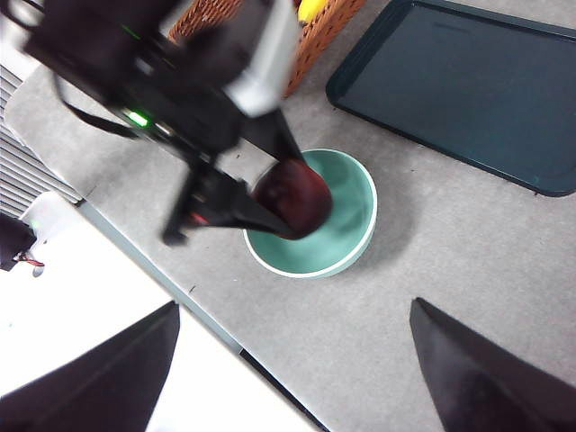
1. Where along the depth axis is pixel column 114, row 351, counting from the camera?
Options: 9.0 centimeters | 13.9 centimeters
9.0 centimeters
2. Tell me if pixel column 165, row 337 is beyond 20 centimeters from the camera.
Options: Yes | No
No
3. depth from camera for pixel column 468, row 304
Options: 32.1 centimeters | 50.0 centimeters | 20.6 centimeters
32.1 centimeters
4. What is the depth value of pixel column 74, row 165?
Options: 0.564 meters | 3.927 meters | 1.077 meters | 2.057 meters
0.564 meters
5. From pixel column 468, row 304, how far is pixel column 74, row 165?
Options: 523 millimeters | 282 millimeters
523 millimeters
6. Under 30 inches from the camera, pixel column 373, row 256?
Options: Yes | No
Yes
